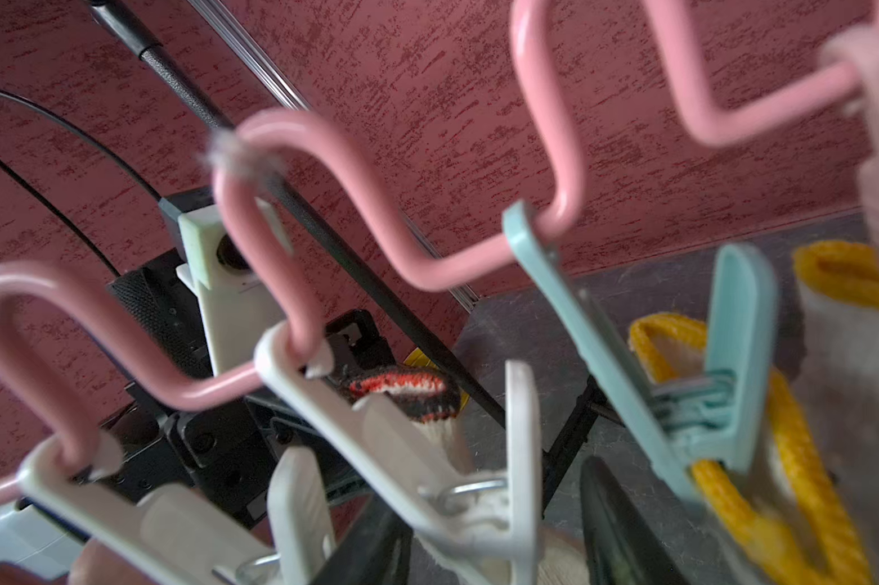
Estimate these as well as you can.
Question: gripper has to go right for the white clothespin located at x=420, y=493? Return a boolean.
Answer: False

Question: I'd like the distance from the camera to the white clothespin located at x=420, y=493. Answer in a sentence.
Answer: From the viewpoint of this photo, the white clothespin located at x=420, y=493 is 8.3 centimetres away.

